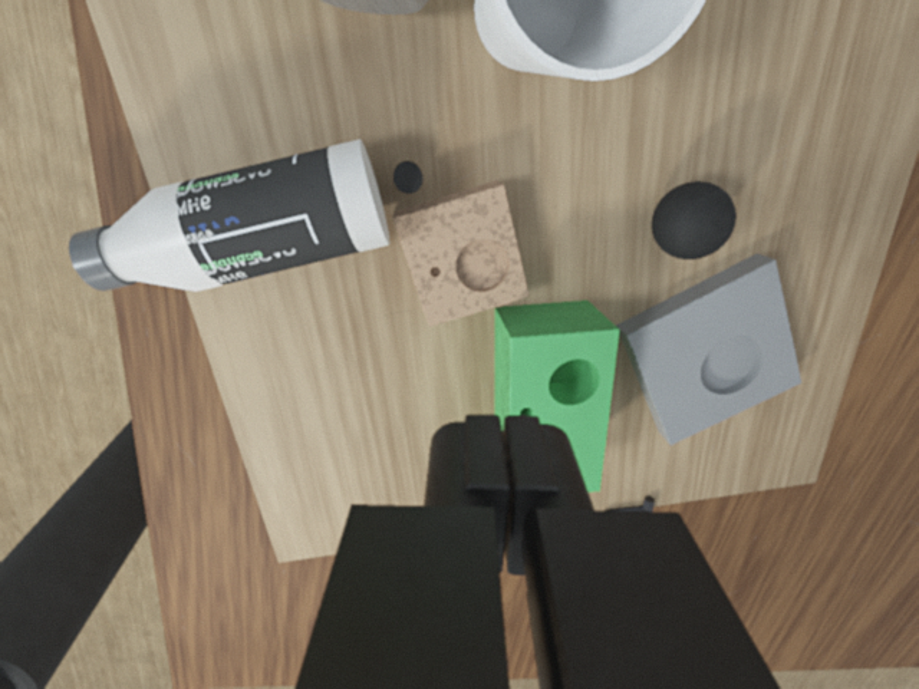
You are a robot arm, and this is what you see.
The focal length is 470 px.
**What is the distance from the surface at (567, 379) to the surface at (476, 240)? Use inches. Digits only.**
4

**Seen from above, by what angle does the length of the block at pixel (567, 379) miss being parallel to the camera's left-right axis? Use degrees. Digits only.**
88

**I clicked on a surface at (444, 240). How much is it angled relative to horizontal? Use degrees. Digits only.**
0

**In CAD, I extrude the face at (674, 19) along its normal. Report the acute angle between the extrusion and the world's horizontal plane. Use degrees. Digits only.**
8

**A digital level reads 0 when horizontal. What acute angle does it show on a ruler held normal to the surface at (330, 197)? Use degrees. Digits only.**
77

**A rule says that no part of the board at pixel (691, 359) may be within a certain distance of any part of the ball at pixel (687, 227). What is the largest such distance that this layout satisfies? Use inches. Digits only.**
1

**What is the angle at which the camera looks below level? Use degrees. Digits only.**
64

